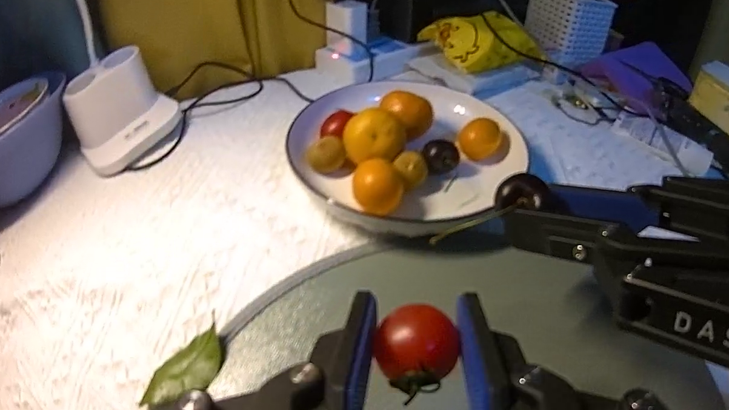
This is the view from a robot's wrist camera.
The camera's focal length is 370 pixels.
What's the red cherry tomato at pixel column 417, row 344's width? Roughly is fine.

Around 0.03 m.

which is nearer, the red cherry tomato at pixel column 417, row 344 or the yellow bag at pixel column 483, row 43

The red cherry tomato.

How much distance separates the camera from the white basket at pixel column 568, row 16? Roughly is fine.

Around 0.40 m.

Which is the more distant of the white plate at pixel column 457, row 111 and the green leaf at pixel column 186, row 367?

The white plate.

